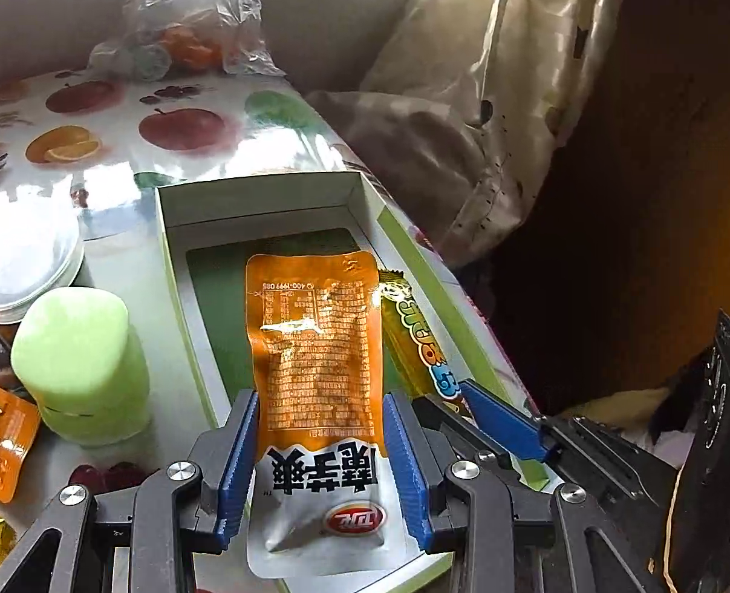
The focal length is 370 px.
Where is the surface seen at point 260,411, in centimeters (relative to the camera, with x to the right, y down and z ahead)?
(-3.4, 3.8, 11.5)

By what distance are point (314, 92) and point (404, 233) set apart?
19.32 inches

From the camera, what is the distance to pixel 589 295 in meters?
0.750

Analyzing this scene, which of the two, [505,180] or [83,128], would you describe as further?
[505,180]

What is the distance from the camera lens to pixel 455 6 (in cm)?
50.0

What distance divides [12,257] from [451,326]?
9.37 inches

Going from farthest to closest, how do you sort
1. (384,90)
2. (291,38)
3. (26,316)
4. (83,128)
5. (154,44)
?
1. (384,90)
2. (291,38)
3. (154,44)
4. (83,128)
5. (26,316)

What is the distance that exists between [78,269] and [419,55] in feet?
2.140

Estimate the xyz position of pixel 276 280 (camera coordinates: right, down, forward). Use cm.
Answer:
(-3.4, -0.6, 14.2)

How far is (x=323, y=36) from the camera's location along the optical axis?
20.65 inches

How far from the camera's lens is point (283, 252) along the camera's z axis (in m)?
0.237

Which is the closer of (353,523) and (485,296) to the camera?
(353,523)

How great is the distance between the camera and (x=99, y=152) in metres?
0.237

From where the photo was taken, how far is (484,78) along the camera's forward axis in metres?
0.469

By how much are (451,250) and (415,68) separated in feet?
1.125

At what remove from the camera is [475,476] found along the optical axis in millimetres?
76

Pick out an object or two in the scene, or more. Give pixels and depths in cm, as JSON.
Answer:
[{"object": "open box", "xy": [260, 189], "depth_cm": 23.1}, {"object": "orange pouch", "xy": [314, 347], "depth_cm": 13.1}, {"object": "green cup", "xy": [78, 365], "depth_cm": 9.6}]

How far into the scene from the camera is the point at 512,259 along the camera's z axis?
0.839 m
